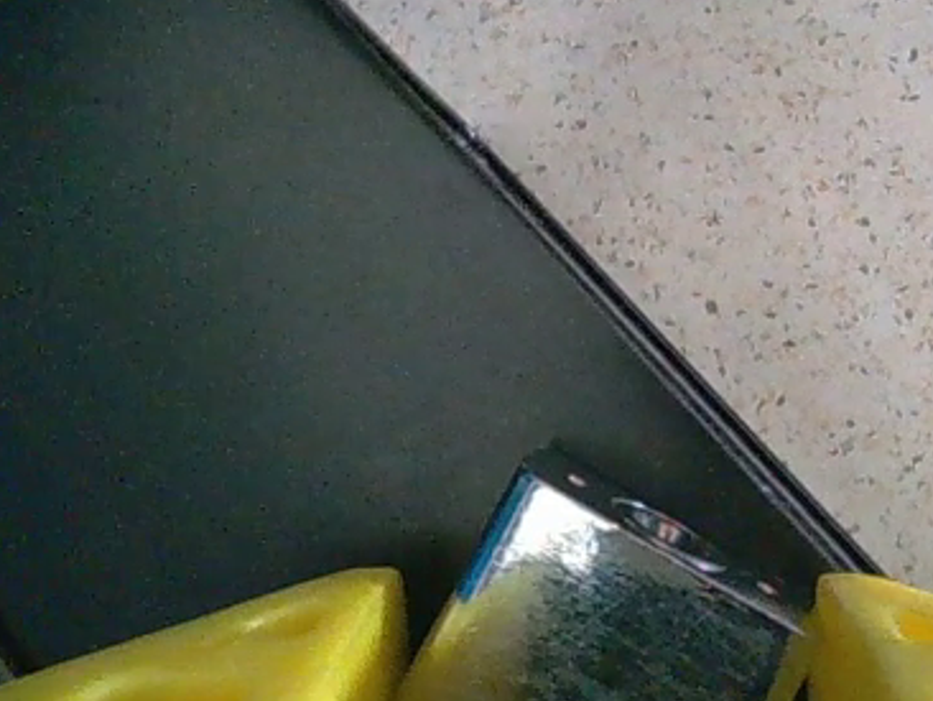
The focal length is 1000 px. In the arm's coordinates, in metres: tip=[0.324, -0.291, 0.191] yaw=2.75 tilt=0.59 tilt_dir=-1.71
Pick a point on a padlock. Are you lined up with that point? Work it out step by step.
Padlock: at (595, 664)
Spot straight below the gripper: (607, 630)
Gap right in the picture ≈ 0.001 m
Gap up in the picture ≈ 0.000 m
Picture right, in the arm's axes = (cos(yaw), sin(yaw)) = (cos(2.75), sin(2.75)) = (-0.924, 0.382)
Picture up, in the arm's axes = (-sin(yaw), cos(yaw)) = (-0.382, -0.924)
Move = gap right × picture right + gap up × picture up = 0.001 × (-0.924, 0.382) + 0.000 × (-0.382, -0.924) = (-0.001, 0.000) m
Goal = tip + move = (0.324, -0.291) + (-0.001, 0.000) = (0.323, -0.291) m
Length of the move = √((-0.001)² + 0.000²) = 0.001 m
Lined up (within 0.02 m)? 0.001 < 0.02, so yes
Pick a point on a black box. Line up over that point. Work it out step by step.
Black box: at (113, 220)
Spot straight below the gripper: (607, 630)
Gap right in the picture ≈ -0.055 m
Gap up in the picture ≈ 0.040 m
Picture right, in the arm's axes = (cos(yaw), sin(yaw)) = (cos(2.75), sin(2.75)) = (-0.924, 0.382)
Picture up, in the arm's axes = (-sin(yaw), cos(yaw)) = (-0.382, -0.924)
Move = gap right × picture right + gap up × picture up = -0.055 × (-0.924, 0.382) + 0.040 × (-0.382, -0.924) = (0.036, -0.058) m
Goal = tip + move = (0.324, -0.291) + (0.036, -0.058) = (0.360, -0.349) m
Length of the move = √(0.036² + (-0.058)²) = 0.068 m
Lined up to begin with (within 0.02 m)? 0.068 ≥ 0.02, so no
